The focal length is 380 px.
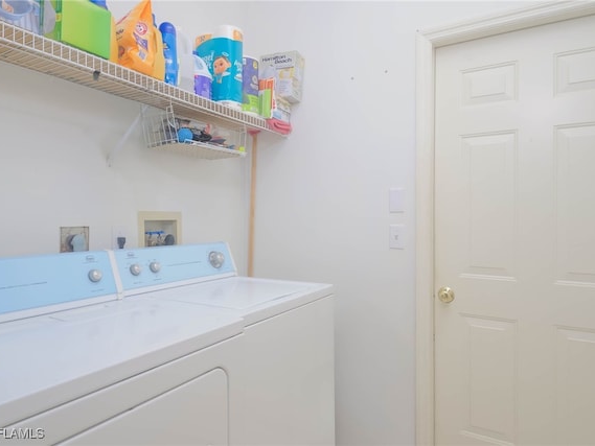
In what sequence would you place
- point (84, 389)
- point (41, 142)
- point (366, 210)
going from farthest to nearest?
point (366, 210), point (41, 142), point (84, 389)

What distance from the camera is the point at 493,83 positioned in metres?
1.69

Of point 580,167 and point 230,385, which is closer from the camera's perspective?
point 230,385

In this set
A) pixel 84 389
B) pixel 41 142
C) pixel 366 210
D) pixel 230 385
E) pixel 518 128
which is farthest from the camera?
pixel 366 210

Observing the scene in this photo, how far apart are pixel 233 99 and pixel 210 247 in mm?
658

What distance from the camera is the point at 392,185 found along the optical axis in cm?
184

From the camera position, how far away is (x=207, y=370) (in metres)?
0.93

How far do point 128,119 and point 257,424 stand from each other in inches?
50.6

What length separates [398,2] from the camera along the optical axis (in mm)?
1833

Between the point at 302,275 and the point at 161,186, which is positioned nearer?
the point at 161,186

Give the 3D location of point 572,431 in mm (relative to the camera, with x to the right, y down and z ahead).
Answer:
(1121, 853, 1526)

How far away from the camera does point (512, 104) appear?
1.64 m

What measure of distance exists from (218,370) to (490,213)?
1.35 metres

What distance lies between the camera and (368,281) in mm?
1912

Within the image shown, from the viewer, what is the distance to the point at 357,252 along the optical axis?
195 cm

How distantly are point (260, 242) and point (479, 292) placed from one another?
3.91 ft

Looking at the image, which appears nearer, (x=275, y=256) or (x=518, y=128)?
(x=518, y=128)

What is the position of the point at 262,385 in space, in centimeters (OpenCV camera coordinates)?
(-11, 50, 117)

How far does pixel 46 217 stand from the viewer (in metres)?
1.35

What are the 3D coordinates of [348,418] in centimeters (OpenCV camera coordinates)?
(27, 101, 196)

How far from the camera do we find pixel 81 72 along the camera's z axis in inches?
48.1

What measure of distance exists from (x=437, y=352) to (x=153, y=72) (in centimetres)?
170

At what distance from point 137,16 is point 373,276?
4.79 feet
